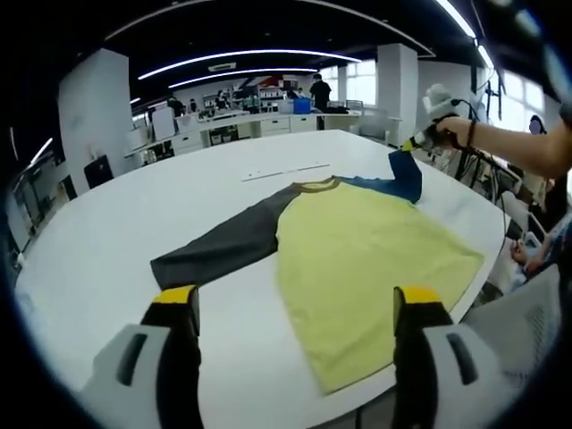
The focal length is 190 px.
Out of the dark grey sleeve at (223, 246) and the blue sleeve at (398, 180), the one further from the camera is the blue sleeve.
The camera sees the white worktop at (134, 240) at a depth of 32 centimetres.
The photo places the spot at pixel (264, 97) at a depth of 514 centimetres.
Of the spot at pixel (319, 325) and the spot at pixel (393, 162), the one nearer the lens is the spot at pixel (319, 325).
